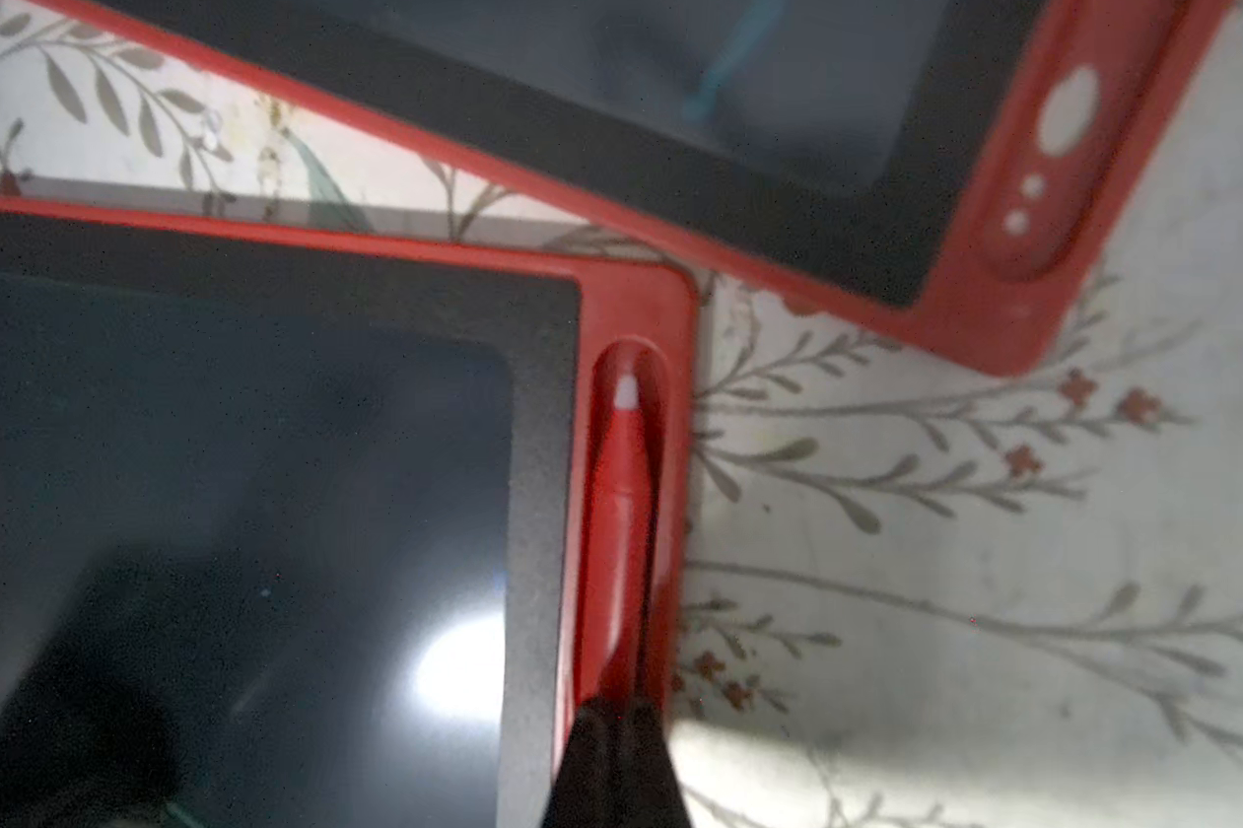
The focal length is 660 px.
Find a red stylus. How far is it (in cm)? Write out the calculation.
Pixel: (616, 564)
Edge pixels: (604, 696), (632, 372)
Apparent size = √((632 − 604)² + (696 − 372)²) = 325 px
True size ≈ 4.3 cm
Distance = focal length × true size ÷ apparent size = 660 × 4.3 ÷ 325 = 8.7 cm
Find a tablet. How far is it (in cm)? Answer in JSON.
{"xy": [170, 461], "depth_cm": 11.1}
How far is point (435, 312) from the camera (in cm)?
9.4
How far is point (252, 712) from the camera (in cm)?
11.7
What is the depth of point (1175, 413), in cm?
7.6
